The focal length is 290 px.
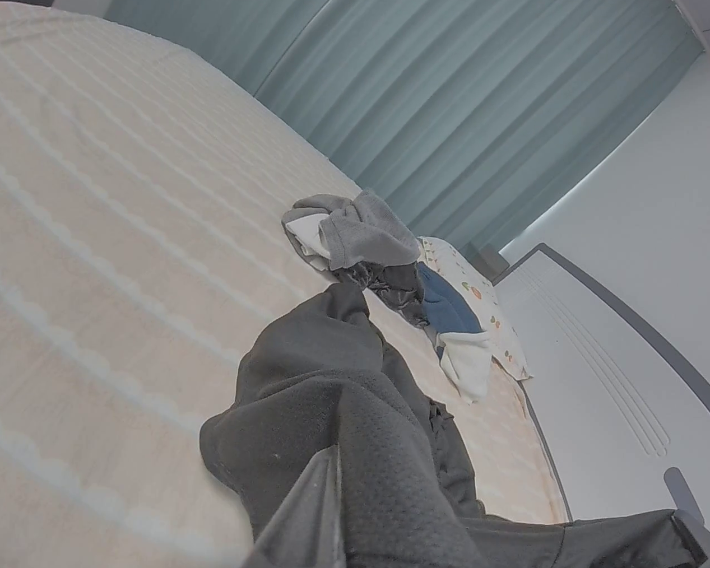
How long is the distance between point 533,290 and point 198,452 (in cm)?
131.3

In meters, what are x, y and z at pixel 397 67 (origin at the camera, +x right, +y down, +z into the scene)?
(0.228, -1.161, 1.354)

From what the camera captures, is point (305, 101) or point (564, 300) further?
point (305, 101)

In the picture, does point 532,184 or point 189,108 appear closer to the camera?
point 189,108

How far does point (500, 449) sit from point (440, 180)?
1.448m

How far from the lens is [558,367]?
779mm

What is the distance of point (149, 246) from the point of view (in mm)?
256

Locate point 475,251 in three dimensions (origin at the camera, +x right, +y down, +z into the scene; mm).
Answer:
(716, -197, 1664)

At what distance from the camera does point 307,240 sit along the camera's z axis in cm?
45.4

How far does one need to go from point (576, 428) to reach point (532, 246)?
1.067 m

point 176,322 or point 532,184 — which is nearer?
point 176,322

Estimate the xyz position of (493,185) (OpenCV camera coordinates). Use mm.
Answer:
(800, -580, 1562)

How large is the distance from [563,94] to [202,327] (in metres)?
1.987

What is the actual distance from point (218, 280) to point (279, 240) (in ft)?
0.546

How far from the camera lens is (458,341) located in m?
0.544

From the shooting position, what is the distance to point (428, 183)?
5.265 feet

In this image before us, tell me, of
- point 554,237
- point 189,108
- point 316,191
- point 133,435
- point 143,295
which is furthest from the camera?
point 554,237

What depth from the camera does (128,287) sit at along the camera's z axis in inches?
8.27

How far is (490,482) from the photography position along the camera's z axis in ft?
1.248

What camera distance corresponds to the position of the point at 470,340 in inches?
20.73

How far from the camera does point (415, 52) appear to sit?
130.5 cm

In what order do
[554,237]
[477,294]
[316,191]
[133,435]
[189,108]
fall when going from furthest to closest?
[554,237], [477,294], [316,191], [189,108], [133,435]

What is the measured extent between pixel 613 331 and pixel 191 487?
1.043 metres
